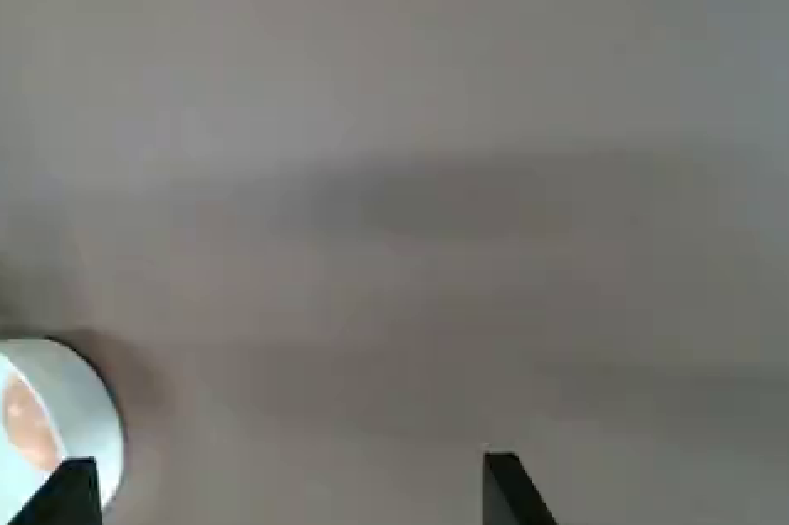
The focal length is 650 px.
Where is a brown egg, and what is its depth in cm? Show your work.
Pixel: (26, 425)
Opposite edges: (9, 377), (42, 471)
Span in pixels = √((42 − 9)² + (471 − 377)²) = 100 px
Physical span ≈ 5.7 cm
Distance = focal length × physical span / span in pixels = 650 × 5.7 / 100 = 37.0 cm
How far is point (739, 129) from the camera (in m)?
0.205
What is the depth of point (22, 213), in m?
0.362
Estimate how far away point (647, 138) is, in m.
0.217
